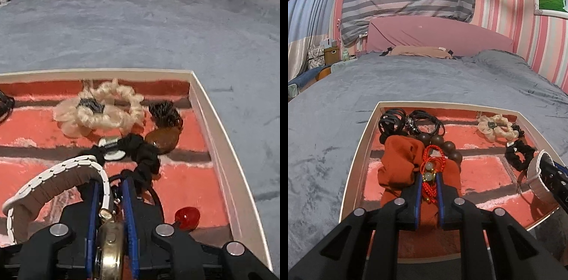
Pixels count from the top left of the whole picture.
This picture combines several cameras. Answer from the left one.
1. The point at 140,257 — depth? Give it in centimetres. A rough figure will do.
From where the picture was taken, the point at 140,257 is about 7 cm away.
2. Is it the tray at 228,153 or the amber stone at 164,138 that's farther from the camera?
Comparing the amber stone at 164,138 and the tray at 228,153, the more distant object is the amber stone.
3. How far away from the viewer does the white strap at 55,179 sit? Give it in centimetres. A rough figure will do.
Relative to the camera, the white strap at 55,179 sits at a depth of 11 cm.
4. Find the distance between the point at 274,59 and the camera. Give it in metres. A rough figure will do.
The distance between the lens and the point at 274,59 is 0.40 m.
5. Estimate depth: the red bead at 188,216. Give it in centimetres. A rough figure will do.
The red bead at 188,216 has a depth from the camera of 14 cm.
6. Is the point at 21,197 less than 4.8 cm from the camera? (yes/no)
No
